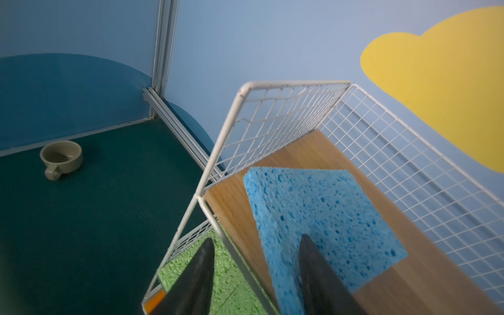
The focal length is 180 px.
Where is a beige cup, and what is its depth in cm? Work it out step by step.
Location: (62, 153)
Edge pixels: (57, 141), (66, 173)
Size in the image = √((66 − 57)² + (173 − 141)²) = 33 px
Actual size ≈ 7.9 cm
Distance from the camera = focal length × actual size / size in the image = 180 × 7.9 / 33 = 43.1 cm
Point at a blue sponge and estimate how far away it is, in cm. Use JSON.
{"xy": [305, 200], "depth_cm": 11.2}
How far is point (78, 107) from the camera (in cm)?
49.6
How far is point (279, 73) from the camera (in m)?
0.369
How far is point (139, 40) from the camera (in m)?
0.512
